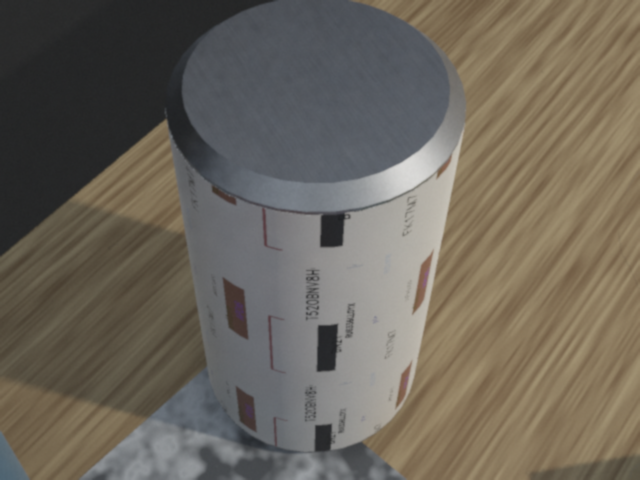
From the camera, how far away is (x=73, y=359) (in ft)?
0.966

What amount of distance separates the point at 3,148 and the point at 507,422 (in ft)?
1.573

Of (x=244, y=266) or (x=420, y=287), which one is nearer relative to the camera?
(x=244, y=266)

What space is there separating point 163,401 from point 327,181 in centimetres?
13.2

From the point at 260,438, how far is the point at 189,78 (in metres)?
0.120

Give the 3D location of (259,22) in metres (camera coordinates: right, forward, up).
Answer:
(-0.014, 0.209, 0.050)

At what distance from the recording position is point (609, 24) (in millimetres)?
400

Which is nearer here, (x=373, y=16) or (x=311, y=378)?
(x=373, y=16)

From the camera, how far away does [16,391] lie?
28.7 centimetres

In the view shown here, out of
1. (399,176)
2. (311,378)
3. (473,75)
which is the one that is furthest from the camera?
(473,75)

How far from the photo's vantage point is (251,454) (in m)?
0.276

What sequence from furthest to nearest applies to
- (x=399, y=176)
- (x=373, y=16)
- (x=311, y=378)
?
(x=311, y=378) > (x=373, y=16) > (x=399, y=176)

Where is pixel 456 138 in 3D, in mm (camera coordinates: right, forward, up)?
(29, 193, 21)

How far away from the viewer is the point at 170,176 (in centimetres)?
34.2

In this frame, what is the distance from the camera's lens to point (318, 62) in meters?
0.202

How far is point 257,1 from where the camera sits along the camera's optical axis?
32.60 inches

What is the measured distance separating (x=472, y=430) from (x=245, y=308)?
0.101 metres

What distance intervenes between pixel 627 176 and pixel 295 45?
0.616 ft

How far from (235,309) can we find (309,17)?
7.1 cm

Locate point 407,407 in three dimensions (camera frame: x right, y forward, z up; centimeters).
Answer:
(2.7, 28.6, -5.2)

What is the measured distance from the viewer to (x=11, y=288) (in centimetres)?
31.1

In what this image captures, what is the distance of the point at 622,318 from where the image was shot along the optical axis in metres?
0.307

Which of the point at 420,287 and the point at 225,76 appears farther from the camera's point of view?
the point at 420,287
